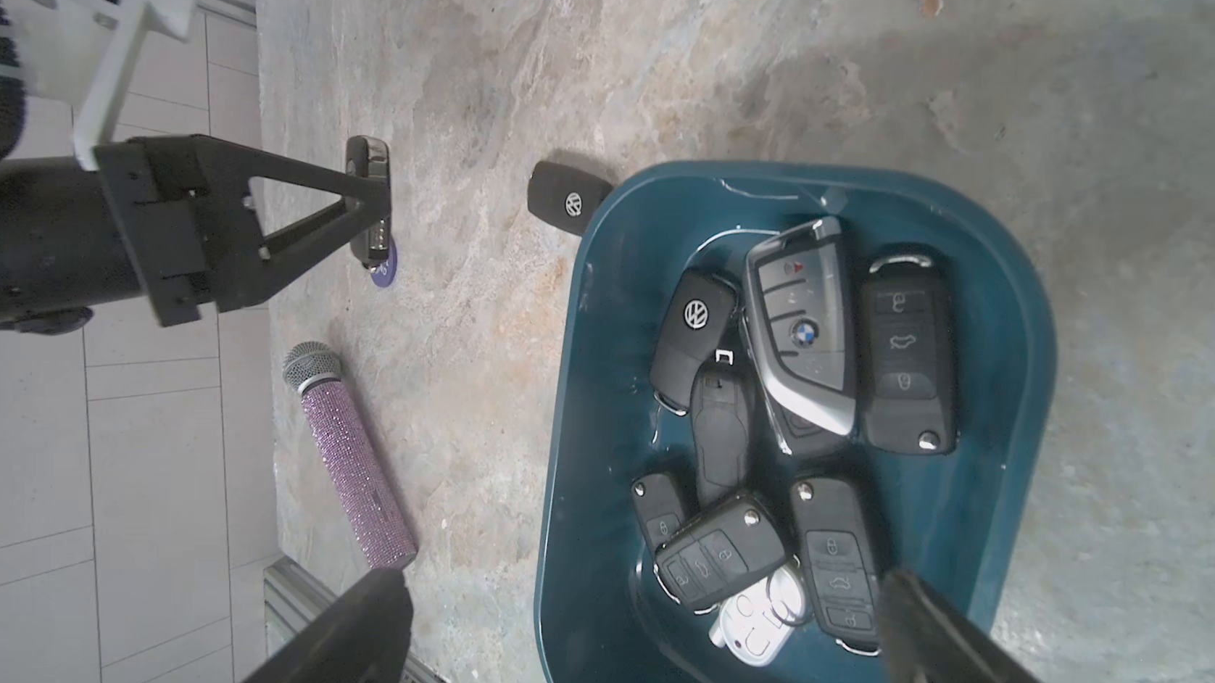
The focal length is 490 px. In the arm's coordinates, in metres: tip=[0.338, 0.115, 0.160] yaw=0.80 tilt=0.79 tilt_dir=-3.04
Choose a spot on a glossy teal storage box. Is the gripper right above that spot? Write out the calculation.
Glossy teal storage box: at (631, 660)
Where the gripper would land: (836, 447)
Offset right in the picture ≈ -0.105 m
Offset up in the picture ≈ -0.122 m
Picture right, in the arm's axes = (cos(yaw), sin(yaw)) = (cos(0.80), sin(0.80)) = (0.697, 0.717)
Picture up, in the arm's axes = (-sin(yaw), cos(yaw)) = (-0.717, 0.697)
Move = offset right × picture right + offset up × picture up = -0.105 × (0.697, 0.717) + (-0.122) × (-0.717, 0.697) = (0.014, -0.160) m
New position = tip + move = (0.338, 0.115) + (0.014, -0.160) = (0.352, -0.045) m
Length of the move = √(0.014² + (-0.160)²) = 0.161 m
Lined up (within 0.02 m)? 0.161 ≥ 0.02, so no
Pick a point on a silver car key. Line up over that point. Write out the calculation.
Silver car key: at (796, 265)
Where the gripper would land: (836, 447)
Offset right in the picture ≈ -0.014 m
Offset up in the picture ≈ 0.069 m
Picture right, in the arm's axes = (cos(yaw), sin(yaw)) = (cos(0.80), sin(0.80)) = (0.697, 0.717)
Picture up, in the arm's axes = (-sin(yaw), cos(yaw)) = (-0.717, 0.697)
Move = offset right × picture right + offset up × picture up = -0.014 × (0.697, 0.717) + 0.069 × (-0.717, 0.697) = (-0.059, 0.038) m
New position = tip + move = (0.338, 0.115) + (-0.059, 0.038) = (0.279, 0.153) m
Length of the move = √((-0.059)² + 0.038²) = 0.070 m
Lined up before moving (within 0.02 m)? 0.070 ≥ 0.02, so no
